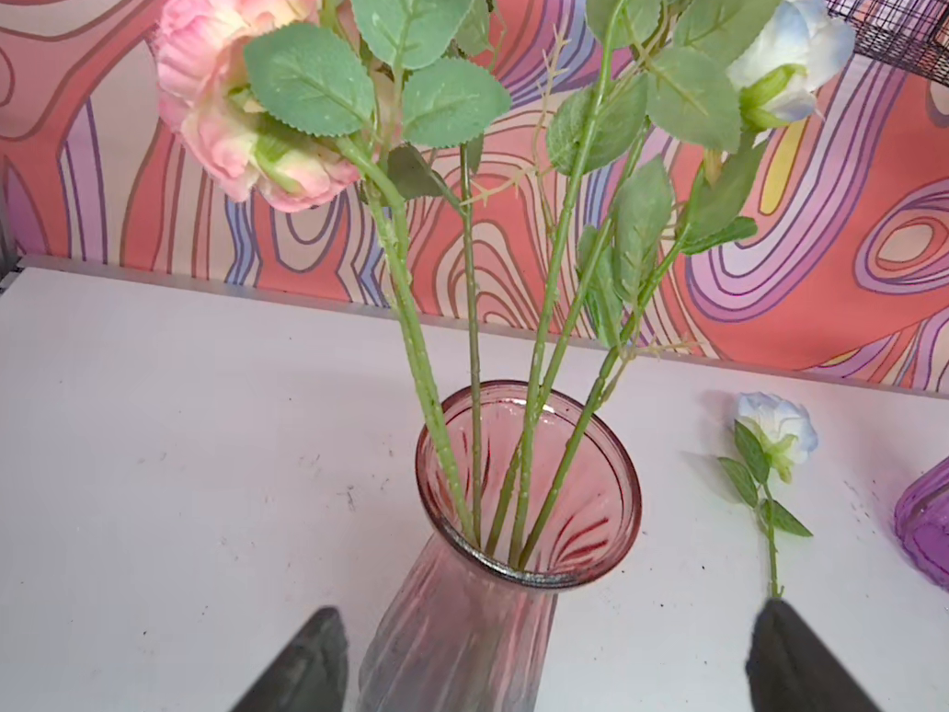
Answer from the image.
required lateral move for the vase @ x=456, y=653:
Left
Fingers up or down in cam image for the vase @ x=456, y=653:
Down
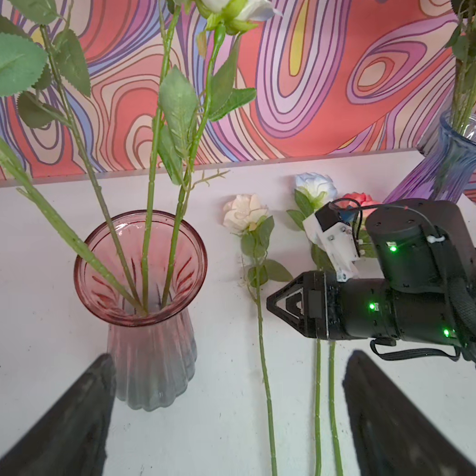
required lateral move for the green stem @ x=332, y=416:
Right
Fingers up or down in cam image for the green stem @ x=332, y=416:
Down
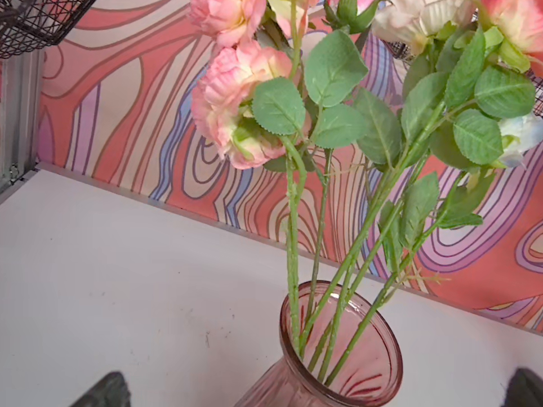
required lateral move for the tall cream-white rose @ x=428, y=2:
Right
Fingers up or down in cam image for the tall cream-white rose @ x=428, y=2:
Up
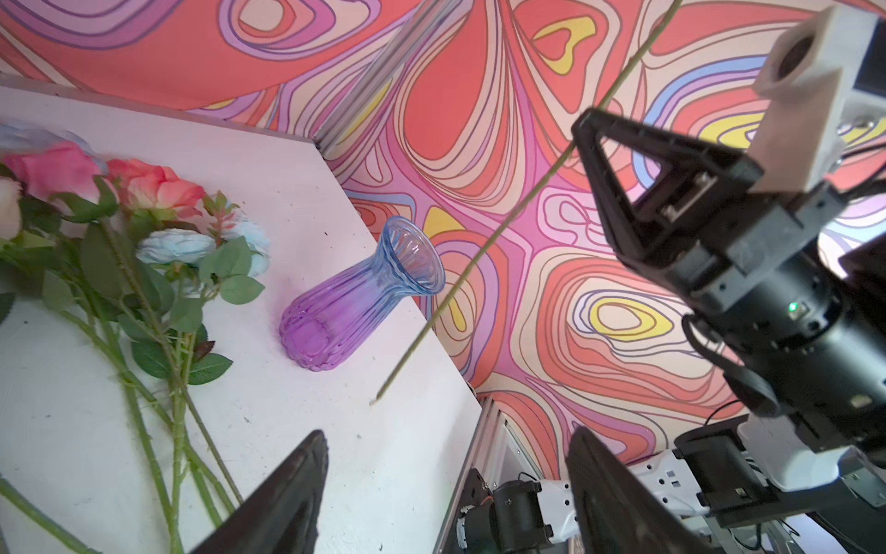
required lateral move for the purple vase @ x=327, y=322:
Left
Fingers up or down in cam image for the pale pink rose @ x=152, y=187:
Up
